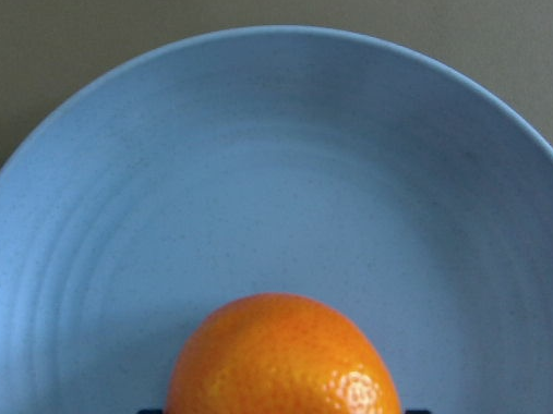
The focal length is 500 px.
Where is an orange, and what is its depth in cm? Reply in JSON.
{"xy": [286, 361], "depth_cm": 12.4}
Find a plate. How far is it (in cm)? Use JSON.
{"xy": [216, 165], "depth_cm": 19.1}
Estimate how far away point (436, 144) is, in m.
0.177
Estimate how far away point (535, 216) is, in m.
0.168
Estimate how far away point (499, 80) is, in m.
0.191
